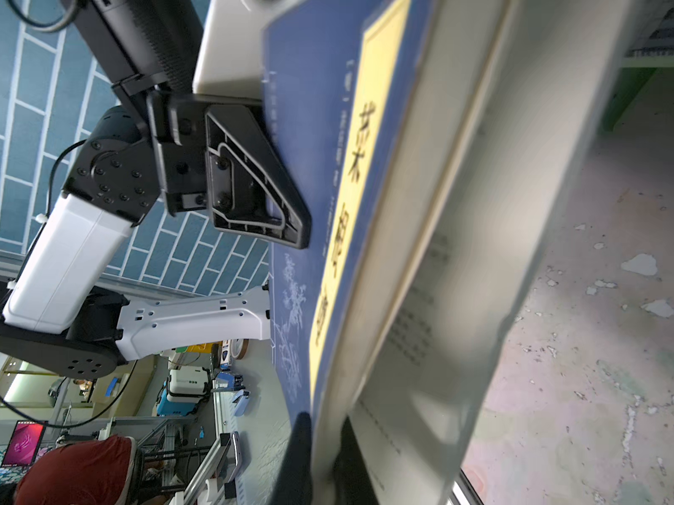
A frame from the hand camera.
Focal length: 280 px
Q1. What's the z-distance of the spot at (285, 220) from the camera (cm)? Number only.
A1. 12.6

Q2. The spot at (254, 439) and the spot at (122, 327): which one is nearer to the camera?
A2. spot at (122, 327)

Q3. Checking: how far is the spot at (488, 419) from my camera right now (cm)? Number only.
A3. 30.6

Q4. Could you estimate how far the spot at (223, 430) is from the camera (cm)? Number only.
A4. 73.0

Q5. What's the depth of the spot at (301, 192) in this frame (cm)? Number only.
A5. 12.1

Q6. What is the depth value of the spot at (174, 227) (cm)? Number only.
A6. 60.3

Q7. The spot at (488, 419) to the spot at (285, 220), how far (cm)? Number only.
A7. 31.2

